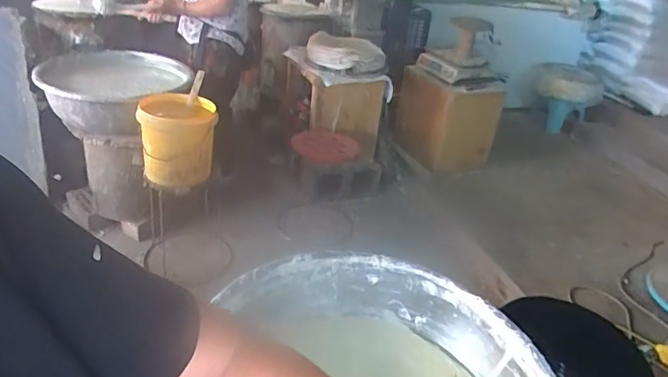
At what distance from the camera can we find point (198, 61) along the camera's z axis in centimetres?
207.8

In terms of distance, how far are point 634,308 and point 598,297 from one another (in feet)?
0.542

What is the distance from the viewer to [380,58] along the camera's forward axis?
8.159 feet

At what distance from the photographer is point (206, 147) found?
66.98 inches

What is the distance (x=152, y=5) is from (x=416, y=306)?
1.693 metres

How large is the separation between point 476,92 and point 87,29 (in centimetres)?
188.5

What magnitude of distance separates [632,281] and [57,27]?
2693 millimetres

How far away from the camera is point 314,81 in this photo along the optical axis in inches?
91.80

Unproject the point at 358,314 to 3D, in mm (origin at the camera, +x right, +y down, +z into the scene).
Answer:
(50, 260, 1035)

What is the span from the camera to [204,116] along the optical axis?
1.738 m

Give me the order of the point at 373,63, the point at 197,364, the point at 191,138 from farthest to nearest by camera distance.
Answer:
the point at 373,63
the point at 191,138
the point at 197,364

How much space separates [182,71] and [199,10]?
255 millimetres

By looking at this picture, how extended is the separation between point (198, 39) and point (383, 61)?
919 millimetres

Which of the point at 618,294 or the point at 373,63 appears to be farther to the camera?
the point at 373,63

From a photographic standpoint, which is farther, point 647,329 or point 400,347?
point 647,329

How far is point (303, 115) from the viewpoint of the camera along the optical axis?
2.519 metres

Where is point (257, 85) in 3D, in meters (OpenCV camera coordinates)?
(-0.441, -0.592, 2.874)

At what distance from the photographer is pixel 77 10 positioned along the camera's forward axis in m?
2.102

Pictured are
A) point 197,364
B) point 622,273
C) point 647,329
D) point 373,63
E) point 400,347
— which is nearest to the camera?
point 197,364

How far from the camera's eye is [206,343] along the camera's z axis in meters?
0.305

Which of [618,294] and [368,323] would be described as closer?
[368,323]

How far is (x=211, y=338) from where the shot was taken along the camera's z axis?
306 mm

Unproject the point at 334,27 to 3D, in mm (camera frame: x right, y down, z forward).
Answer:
(5, -894, 2788)
